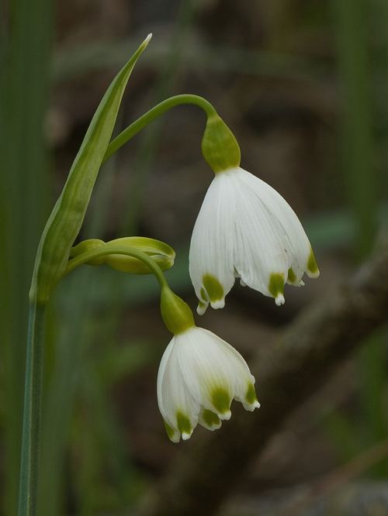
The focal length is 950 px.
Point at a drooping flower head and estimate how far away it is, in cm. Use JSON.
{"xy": [245, 235], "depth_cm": 12.6}
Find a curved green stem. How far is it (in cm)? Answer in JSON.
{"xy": [154, 116], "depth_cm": 12.2}
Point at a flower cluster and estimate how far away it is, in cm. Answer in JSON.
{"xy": [216, 263], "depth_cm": 12.4}
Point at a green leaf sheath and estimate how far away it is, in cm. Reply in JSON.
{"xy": [78, 190], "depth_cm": 12.5}
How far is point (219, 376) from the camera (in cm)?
12.7
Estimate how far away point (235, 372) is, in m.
0.13
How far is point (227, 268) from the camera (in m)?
0.12
